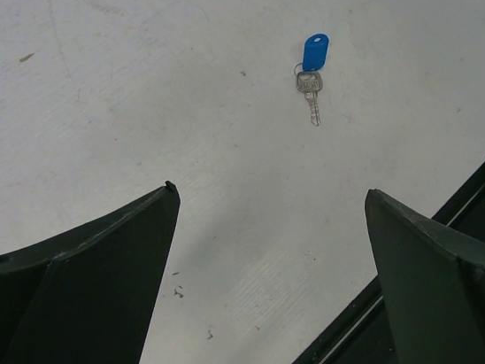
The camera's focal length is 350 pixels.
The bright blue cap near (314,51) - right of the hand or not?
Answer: yes
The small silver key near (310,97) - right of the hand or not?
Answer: yes
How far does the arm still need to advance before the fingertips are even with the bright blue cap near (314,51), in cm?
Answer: Along the gripper's pointing direction, the bright blue cap near (314,51) lies ahead of the fingertips by 18.5 centimeters.
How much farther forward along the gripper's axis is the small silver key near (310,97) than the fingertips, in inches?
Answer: Along where the gripper points, the separation between its tips and the small silver key near (310,97) is 6.8 inches.
